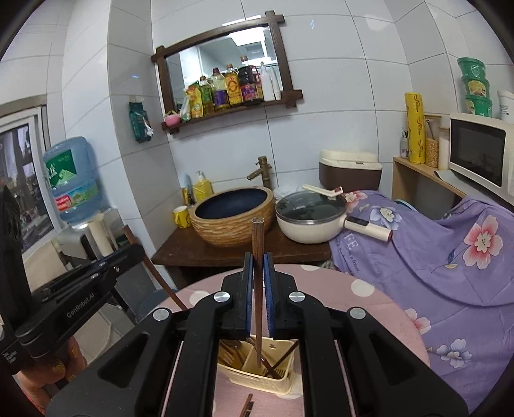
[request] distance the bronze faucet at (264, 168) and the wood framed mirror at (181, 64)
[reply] 80.6 cm
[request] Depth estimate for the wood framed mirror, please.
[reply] 86.7 cm
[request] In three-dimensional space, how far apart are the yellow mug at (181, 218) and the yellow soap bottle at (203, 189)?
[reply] 19.9 cm
